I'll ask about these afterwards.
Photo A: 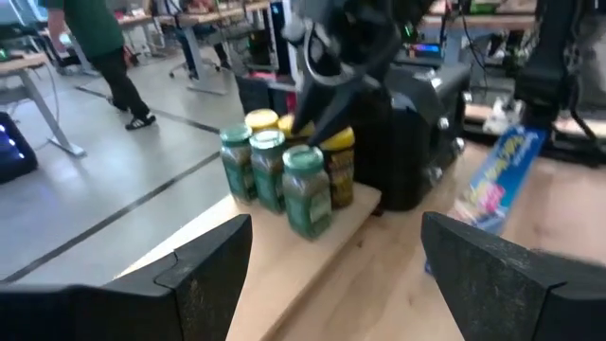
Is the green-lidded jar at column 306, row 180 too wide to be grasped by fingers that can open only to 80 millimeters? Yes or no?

no

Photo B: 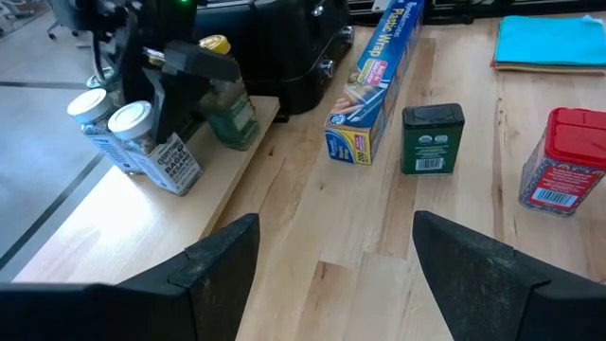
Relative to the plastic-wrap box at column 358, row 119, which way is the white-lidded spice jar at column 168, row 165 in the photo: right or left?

left

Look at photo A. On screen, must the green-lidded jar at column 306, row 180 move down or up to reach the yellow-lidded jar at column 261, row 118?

up

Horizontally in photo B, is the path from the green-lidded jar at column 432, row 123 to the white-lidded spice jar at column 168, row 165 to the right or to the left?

left

